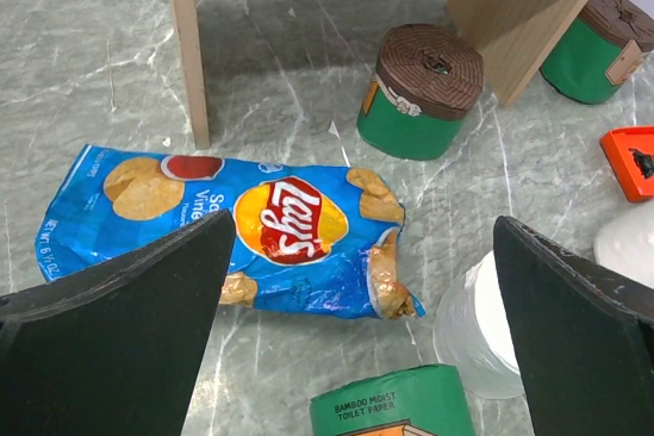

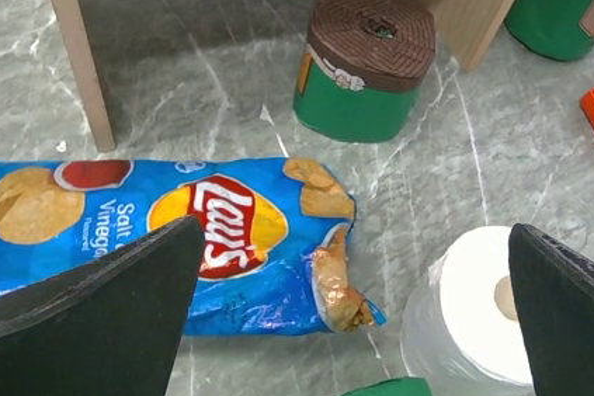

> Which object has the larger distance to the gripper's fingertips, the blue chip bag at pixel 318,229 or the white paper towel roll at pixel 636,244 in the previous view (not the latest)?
The white paper towel roll
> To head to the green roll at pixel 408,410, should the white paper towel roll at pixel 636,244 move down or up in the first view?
Down
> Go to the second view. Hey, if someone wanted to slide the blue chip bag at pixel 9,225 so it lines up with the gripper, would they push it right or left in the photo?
Right
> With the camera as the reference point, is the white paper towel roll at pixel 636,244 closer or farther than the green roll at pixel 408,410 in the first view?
Farther
